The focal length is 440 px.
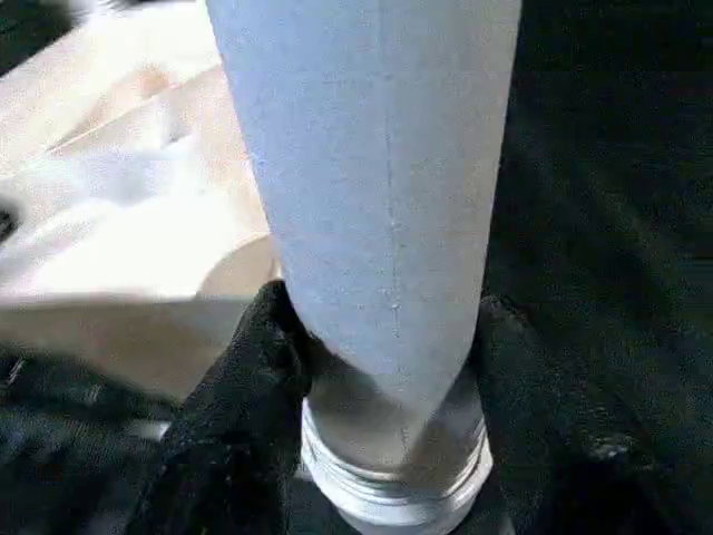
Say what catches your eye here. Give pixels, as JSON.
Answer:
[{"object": "threaded collar", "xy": [396, 467]}]

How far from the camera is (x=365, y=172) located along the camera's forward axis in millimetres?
60
